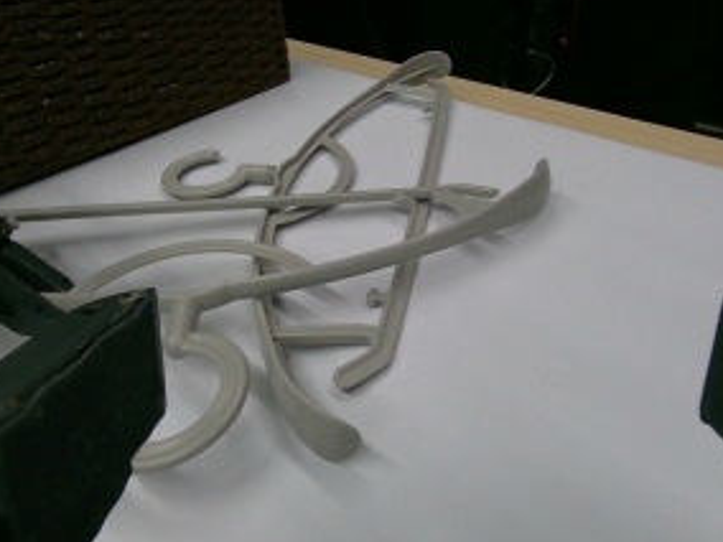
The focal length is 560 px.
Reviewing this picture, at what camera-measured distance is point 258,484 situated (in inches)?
8.38

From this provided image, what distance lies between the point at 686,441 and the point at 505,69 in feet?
4.987

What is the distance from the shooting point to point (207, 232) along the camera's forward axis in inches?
13.70

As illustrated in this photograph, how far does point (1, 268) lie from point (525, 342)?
9.58 inches

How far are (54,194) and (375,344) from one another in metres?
0.279

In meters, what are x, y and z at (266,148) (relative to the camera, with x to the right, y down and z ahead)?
(-0.074, -0.095, 0.432)

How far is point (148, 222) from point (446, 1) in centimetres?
128.1

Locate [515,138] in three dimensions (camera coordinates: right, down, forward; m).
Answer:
(0.118, -0.101, 0.418)

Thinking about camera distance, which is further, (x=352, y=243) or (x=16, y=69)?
(x=16, y=69)

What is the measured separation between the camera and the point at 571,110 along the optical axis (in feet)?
1.654

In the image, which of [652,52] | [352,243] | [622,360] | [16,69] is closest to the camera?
[622,360]

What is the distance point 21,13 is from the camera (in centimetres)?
36.0

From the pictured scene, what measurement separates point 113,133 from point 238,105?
0.116 m

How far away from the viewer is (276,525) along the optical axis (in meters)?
0.200

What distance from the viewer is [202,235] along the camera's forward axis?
0.345 meters

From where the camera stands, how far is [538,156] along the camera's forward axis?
1.294ft

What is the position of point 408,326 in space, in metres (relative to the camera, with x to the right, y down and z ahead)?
(0.023, 0.027, 0.272)

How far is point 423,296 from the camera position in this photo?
11.36 inches

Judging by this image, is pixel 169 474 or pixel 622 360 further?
pixel 622 360

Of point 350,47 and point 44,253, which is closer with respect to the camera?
point 44,253

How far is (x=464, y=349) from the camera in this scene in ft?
0.845

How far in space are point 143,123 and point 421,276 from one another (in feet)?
0.924

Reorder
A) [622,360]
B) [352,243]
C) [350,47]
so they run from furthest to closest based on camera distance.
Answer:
[350,47] > [352,243] > [622,360]
